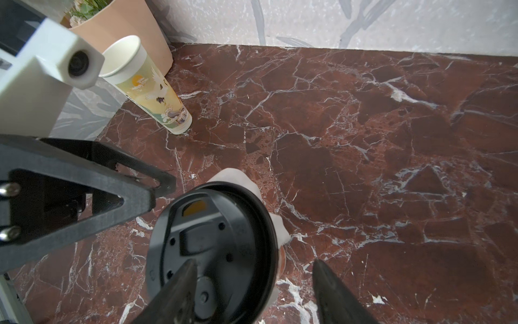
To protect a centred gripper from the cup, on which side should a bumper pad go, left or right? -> Left
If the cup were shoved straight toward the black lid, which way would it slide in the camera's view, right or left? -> Right
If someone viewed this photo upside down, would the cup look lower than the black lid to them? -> Yes
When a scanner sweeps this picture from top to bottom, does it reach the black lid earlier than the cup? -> No
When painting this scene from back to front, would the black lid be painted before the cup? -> No
